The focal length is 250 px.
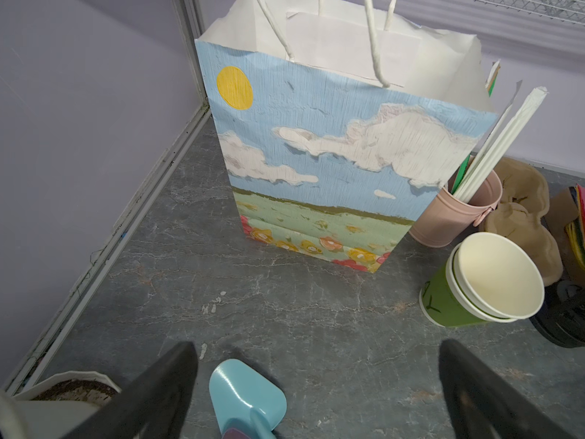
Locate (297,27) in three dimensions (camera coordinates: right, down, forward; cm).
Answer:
(0.6, -18.1, 24.8)

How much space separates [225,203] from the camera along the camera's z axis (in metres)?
0.434

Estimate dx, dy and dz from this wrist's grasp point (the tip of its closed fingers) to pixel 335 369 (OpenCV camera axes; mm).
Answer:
(48, 128, 218)

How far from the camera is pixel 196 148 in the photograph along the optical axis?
496mm

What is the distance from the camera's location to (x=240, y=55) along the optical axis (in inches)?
6.91

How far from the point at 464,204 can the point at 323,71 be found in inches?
10.33

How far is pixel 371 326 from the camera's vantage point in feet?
1.105

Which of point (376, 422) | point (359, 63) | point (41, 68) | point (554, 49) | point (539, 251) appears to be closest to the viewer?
point (359, 63)

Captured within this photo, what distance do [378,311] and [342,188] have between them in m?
0.200

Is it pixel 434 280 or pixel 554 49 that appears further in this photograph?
pixel 554 49

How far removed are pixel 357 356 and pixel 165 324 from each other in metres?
0.254

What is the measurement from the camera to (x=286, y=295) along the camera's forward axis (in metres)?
0.357

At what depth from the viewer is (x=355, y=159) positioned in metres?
0.206

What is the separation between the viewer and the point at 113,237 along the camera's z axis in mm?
450

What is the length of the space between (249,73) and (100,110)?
0.330 m

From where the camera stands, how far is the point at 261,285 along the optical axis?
364 mm

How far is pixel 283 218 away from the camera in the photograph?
0.318 m

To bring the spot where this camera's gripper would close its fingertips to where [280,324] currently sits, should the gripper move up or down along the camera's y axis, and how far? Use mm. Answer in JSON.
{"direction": "down", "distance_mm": 83}

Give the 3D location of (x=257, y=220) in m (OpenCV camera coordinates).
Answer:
(-0.046, 0.001, 0.345)

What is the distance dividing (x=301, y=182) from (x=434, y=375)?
29.1 centimetres

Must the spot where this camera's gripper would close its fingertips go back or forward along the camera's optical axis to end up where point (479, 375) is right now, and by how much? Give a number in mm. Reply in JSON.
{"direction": "back", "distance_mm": 27}

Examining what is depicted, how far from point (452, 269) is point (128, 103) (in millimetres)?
532

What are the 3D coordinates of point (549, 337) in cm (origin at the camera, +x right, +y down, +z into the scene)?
(36.7, 15.8, 32.4)

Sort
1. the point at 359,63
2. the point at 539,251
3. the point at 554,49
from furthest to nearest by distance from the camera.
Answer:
the point at 554,49, the point at 539,251, the point at 359,63

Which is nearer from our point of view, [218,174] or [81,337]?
[81,337]

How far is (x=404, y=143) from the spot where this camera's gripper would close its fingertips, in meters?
0.156

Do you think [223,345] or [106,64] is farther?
[106,64]
